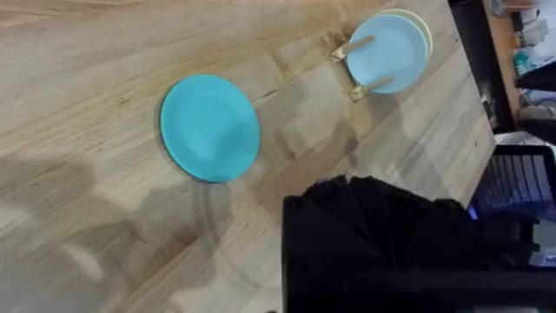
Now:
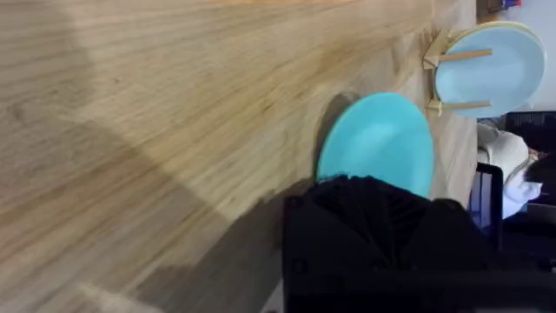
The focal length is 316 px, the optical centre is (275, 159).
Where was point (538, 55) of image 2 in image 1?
[412, 30]
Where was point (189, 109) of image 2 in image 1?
[62, 105]
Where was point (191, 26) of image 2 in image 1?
[60, 68]
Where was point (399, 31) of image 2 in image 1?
[281, 40]
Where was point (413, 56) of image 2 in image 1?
[312, 54]
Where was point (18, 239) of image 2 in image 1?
out of view
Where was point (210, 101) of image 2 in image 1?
[76, 101]
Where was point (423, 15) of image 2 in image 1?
[323, 22]
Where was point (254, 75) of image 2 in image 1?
[109, 86]
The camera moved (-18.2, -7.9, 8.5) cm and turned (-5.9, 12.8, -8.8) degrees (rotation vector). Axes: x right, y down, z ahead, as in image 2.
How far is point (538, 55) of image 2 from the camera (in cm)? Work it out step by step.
In image 1: (412, 30)
Lens distortion: small
Corrected for the turn = (412, 30) rotated by (5.9, -12.8, 8.8) degrees = (358, 19)
Disparity in x = 358 - 538 = -180 px
Pixels from centre = 358 - 275 = 83 px
Depth = (focal length * move right - pixels from centre * move ahead) / disparity = (316 * (-18.2) - 83 * 8.5) / (-180) = (-5751.2 - 705.5) / (-180) = -6456.7 / (-180) = 35.9 cm
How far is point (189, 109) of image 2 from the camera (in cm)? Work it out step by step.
In image 1: (62, 105)
Lens distortion: small
Corrected for the turn = (62, 105) rotated by (5.9, -12.8, 8.8) degrees = (-54, 9)
Disparity in x = -54 - 189 = -243 px
Pixels from centre = -54 - 275 = -329 px
Depth = (focal length * move right - pixels from centre * move ahead) / disparity = (316 * (-18.2) - (-329) * 8.5) / (-243) = (-5751.2 - (-2796.5)) / (-243) = -2954.7 / (-243) = 12.2 cm
